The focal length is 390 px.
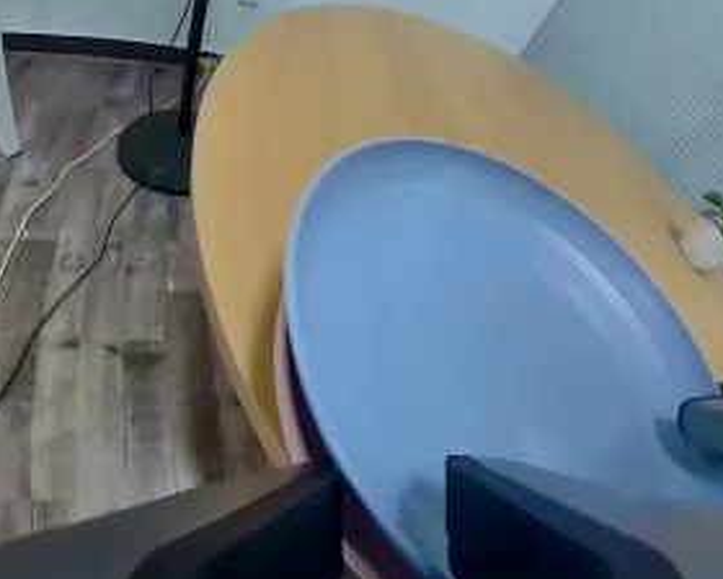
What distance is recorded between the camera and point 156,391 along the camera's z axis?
2.667 feet

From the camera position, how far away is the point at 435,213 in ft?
0.571

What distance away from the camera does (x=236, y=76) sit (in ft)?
0.921

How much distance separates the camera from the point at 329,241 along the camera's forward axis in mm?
141

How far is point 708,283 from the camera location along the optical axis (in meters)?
0.478

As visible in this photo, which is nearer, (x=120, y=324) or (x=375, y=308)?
(x=375, y=308)

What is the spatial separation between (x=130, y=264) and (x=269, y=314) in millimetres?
946

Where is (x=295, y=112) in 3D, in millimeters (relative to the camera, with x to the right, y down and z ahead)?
(-52, -135, 282)

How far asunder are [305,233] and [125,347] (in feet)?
2.923

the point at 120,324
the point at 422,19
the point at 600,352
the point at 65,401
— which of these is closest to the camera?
the point at 600,352

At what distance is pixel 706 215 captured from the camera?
44.5 cm

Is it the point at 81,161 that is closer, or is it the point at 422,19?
the point at 422,19

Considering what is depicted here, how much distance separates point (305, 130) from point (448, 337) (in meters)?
0.197

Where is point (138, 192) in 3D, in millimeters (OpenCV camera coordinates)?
(-664, -280, 1064)

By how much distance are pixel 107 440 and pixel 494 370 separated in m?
0.859

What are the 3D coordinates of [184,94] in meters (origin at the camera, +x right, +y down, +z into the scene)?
(-0.538, -0.576, 1.048)

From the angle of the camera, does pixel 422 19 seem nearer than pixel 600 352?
No

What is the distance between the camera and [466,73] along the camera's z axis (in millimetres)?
500

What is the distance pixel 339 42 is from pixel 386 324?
0.383 m

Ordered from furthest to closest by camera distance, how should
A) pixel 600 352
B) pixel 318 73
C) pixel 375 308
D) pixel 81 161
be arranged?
pixel 81 161 → pixel 318 73 → pixel 600 352 → pixel 375 308

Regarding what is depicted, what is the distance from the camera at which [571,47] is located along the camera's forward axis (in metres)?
1.221

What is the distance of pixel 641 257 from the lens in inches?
15.69

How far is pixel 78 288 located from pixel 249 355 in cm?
94.8
